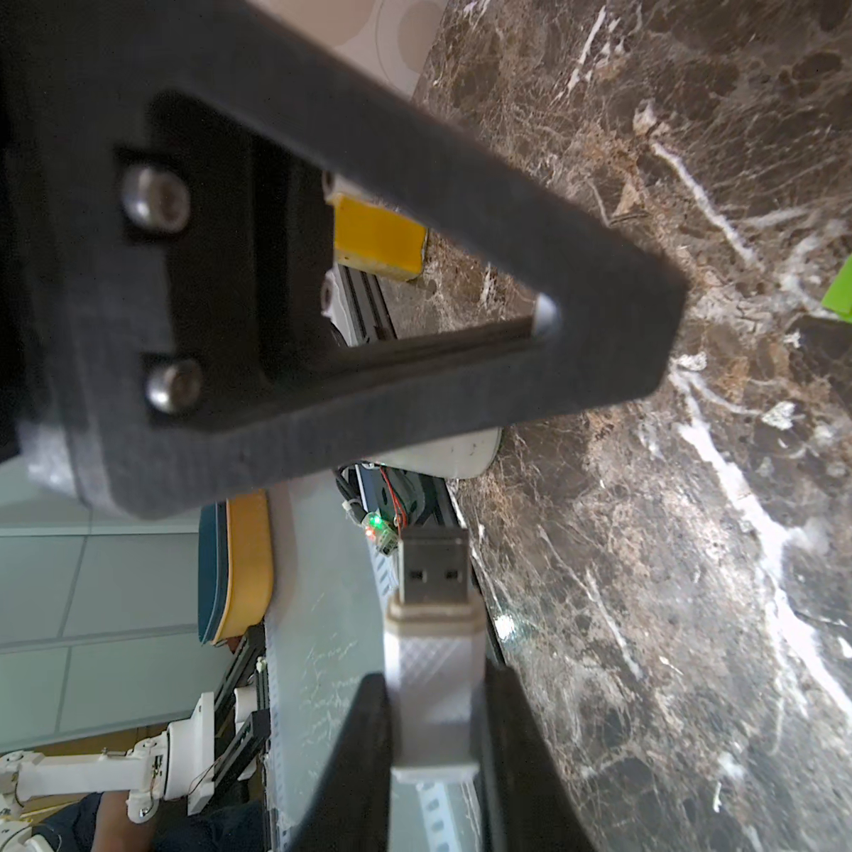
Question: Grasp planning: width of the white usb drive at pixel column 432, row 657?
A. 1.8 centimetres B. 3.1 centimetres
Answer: A. 1.8 centimetres

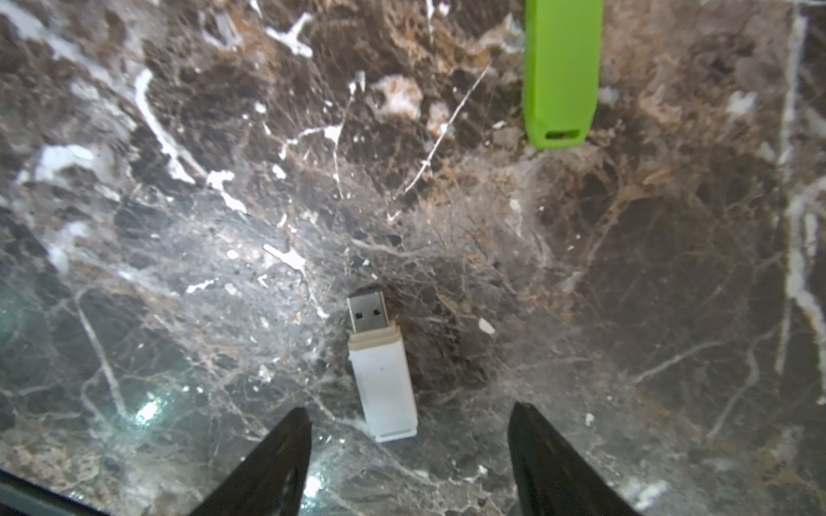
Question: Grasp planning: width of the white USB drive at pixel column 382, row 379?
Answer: 1.9 centimetres

